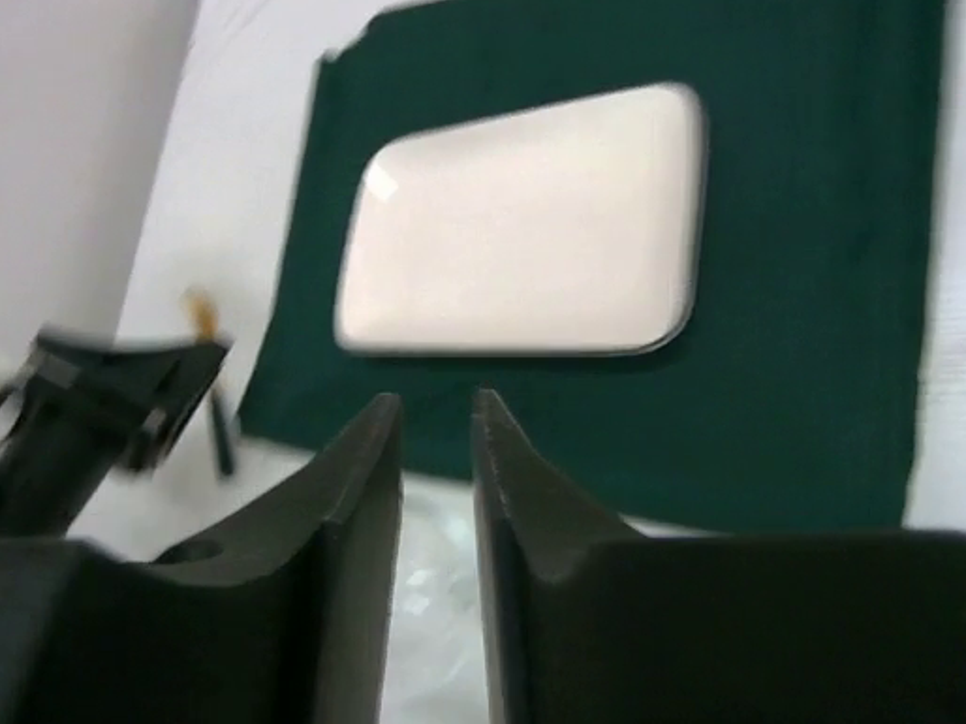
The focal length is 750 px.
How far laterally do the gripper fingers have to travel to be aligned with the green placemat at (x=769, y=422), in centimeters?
15 centimeters right.
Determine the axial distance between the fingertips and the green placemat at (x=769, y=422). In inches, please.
About 4 inches.
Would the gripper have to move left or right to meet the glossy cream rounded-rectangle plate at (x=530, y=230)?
Right.
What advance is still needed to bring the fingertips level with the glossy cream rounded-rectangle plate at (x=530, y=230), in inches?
About 10 inches.
